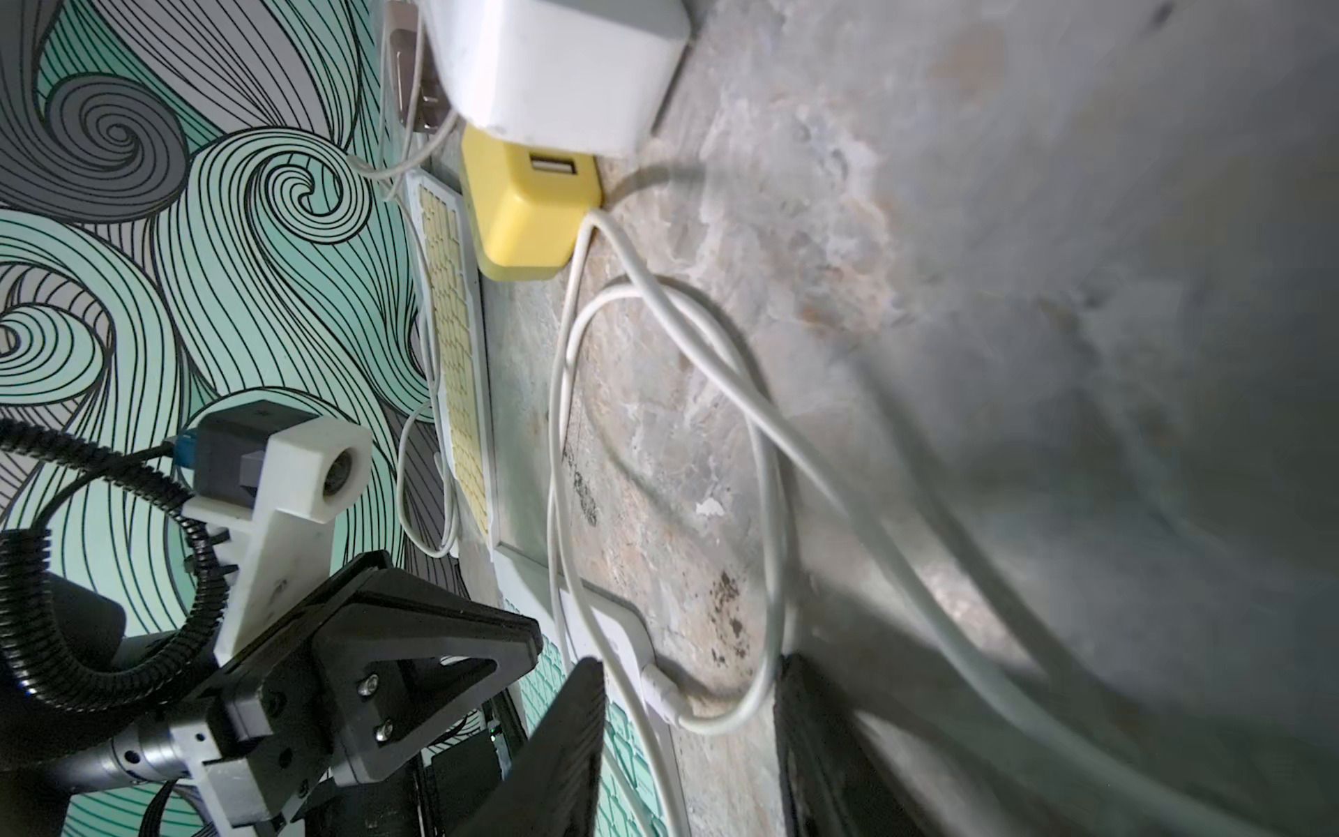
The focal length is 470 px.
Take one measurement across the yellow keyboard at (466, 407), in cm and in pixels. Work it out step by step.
True span ≈ 22.7 cm
Opposite edges: (441, 200), (482, 532)
Span in pixels = √((482 − 441)² + (532 − 200)²) = 335 px
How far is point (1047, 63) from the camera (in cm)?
4.9
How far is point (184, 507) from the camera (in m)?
0.179
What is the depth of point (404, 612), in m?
0.203
